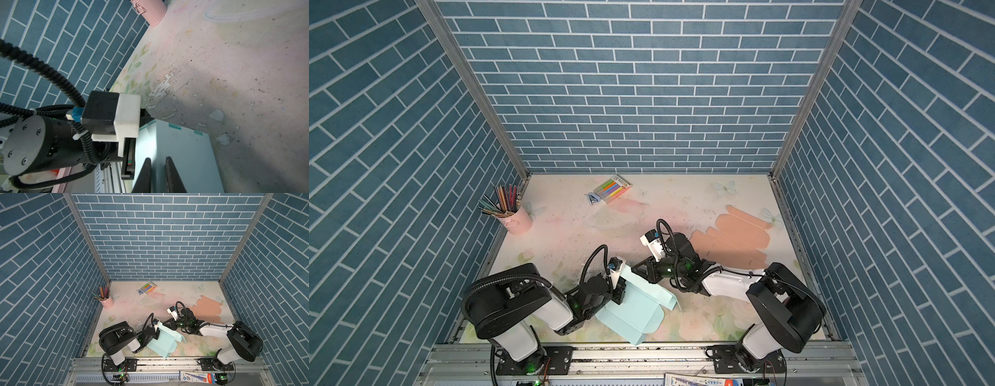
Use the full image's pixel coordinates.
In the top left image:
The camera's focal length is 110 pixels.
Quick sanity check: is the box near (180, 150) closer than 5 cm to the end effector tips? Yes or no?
Yes
